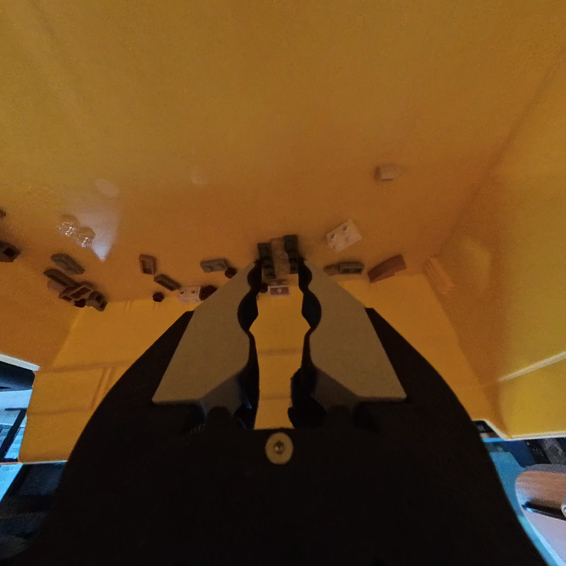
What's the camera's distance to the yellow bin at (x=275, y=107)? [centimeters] 8.7cm.
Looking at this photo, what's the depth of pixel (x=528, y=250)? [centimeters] 9.7cm.
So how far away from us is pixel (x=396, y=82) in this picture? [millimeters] 83mm.
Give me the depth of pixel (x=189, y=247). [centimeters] 14.2cm.
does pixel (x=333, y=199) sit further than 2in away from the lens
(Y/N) Y.
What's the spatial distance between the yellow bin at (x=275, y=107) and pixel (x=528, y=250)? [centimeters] 11.5cm.
